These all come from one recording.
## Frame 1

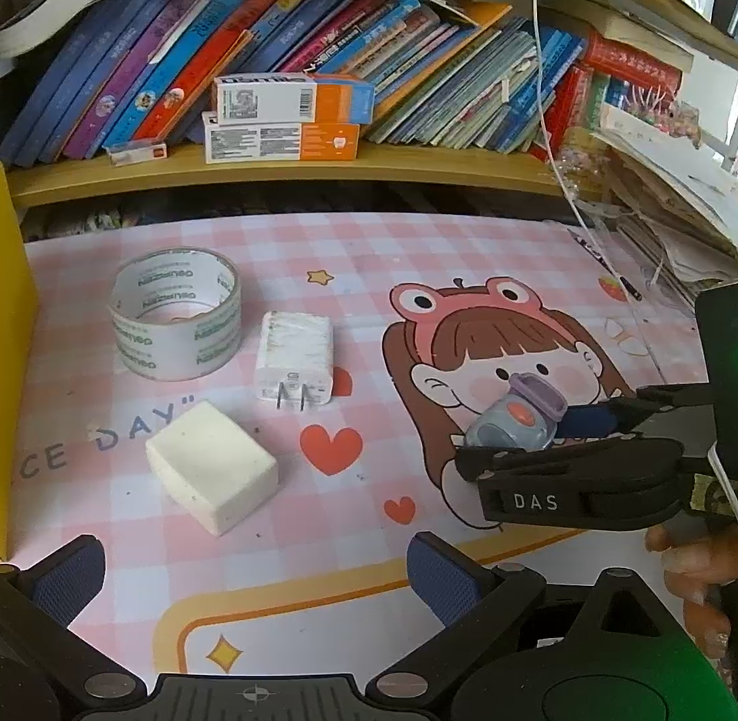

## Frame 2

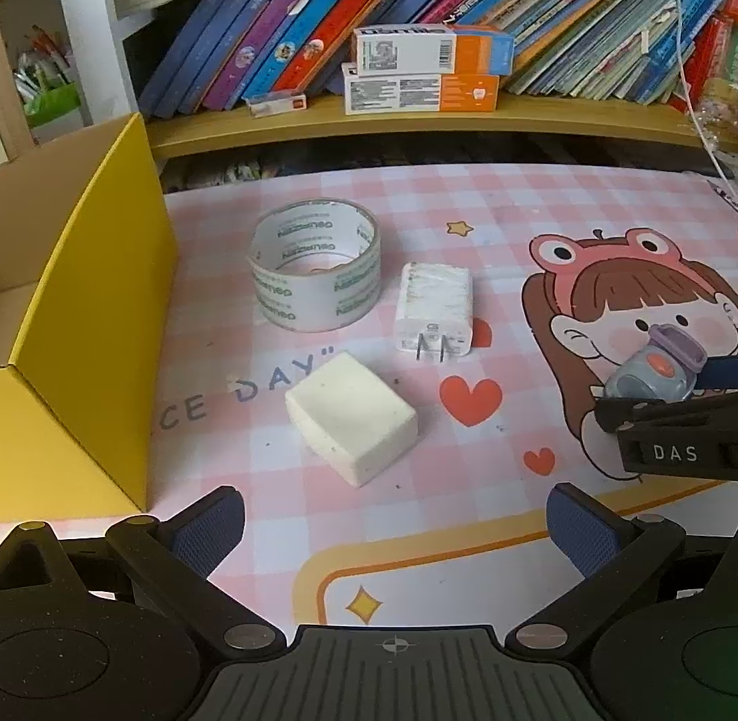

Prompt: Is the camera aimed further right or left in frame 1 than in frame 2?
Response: Right

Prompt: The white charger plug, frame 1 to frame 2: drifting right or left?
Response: Right

